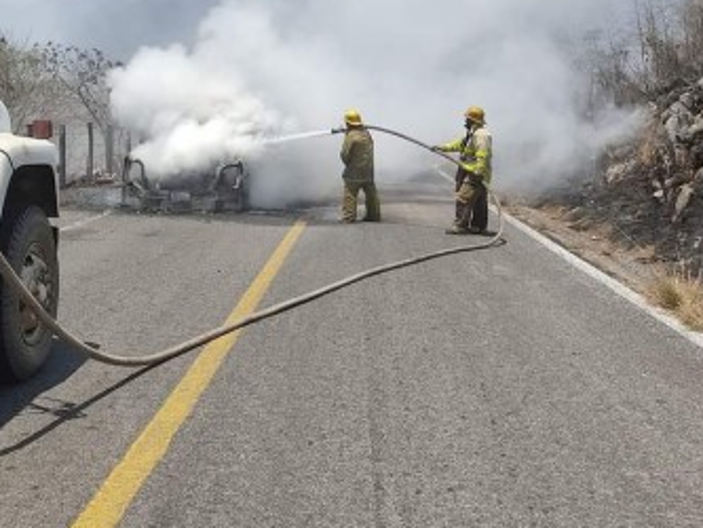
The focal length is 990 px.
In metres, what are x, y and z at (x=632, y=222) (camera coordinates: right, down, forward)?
(3.87, -0.60, 14.79)

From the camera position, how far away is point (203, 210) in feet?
54.3

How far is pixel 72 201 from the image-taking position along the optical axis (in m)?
17.6

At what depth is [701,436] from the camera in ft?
17.5

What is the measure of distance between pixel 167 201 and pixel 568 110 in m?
10.7

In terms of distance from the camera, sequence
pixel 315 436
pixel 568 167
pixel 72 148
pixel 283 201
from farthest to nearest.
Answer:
pixel 72 148
pixel 568 167
pixel 283 201
pixel 315 436

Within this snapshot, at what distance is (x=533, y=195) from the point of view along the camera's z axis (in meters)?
21.0

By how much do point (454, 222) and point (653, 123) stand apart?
14.8 feet

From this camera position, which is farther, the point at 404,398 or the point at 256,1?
the point at 256,1

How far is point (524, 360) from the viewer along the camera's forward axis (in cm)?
670

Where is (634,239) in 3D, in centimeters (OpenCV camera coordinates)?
(364, -34, 1384)

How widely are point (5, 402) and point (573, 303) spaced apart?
5196 millimetres

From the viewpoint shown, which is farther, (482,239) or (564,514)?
(482,239)

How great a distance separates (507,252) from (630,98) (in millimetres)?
11188

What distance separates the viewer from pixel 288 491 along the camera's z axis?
4.27 meters

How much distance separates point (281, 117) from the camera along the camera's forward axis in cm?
2166

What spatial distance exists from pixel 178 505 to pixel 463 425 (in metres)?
1.77

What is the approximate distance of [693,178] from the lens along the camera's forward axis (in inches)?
553

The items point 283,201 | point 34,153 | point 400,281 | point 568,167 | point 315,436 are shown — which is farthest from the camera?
point 568,167

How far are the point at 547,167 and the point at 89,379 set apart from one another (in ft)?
58.3

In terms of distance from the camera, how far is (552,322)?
800 centimetres

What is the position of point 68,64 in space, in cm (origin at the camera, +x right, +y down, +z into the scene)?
(-837, -593, 2826)

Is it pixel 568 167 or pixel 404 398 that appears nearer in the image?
pixel 404 398
